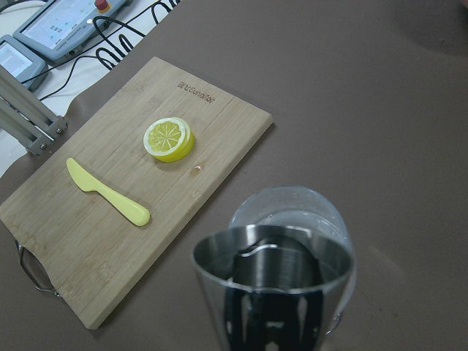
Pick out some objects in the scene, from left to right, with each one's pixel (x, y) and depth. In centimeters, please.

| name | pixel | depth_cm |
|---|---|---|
| small gray handheld device | [22, 63] | 78.7 |
| small gray handheld device | [58, 31] | 82.3 |
| wooden cutting board | [89, 252] | 40.6 |
| yellow knife | [137, 214] | 40.6 |
| lemon slice | [167, 140] | 43.3 |
| clear glass | [295, 206] | 19.3 |

